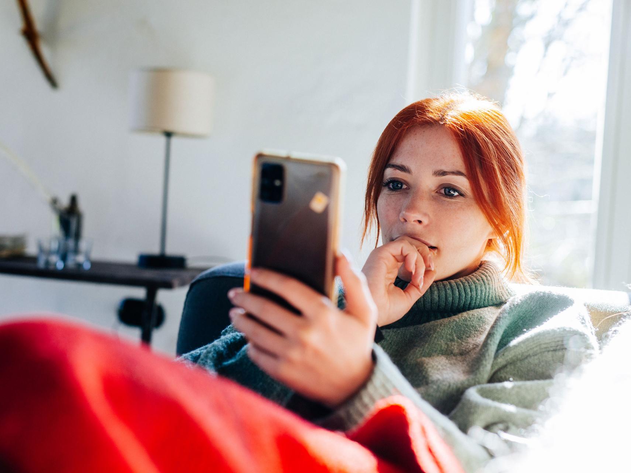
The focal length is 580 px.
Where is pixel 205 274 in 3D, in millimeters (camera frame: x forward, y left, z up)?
(1168, 222, -77)

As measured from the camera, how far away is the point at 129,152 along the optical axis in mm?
2643

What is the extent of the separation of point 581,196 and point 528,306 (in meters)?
1.67

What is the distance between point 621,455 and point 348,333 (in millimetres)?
247

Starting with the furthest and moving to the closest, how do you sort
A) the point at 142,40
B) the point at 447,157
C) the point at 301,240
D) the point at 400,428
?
the point at 142,40, the point at 447,157, the point at 301,240, the point at 400,428

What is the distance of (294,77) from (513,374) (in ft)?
6.38

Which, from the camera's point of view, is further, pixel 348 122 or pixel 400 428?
pixel 348 122

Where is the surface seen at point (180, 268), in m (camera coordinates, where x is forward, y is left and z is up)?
(2.23, 0.52, -0.12)

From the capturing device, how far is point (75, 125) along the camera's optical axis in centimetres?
270

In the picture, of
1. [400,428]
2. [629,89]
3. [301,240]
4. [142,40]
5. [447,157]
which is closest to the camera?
[400,428]

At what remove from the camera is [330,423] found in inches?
20.4

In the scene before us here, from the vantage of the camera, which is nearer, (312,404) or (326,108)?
(312,404)

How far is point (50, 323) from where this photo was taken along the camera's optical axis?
0.31m

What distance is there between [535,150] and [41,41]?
2264 millimetres

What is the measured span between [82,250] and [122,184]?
62cm

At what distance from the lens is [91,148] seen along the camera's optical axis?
269 cm

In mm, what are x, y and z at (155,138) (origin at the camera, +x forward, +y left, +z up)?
(2624, 726, 446)

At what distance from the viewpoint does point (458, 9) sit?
7.67ft

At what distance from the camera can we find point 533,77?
7.55ft

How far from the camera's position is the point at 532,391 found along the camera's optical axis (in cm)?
63

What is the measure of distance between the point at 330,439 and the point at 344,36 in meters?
2.17

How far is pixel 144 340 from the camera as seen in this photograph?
6.59ft
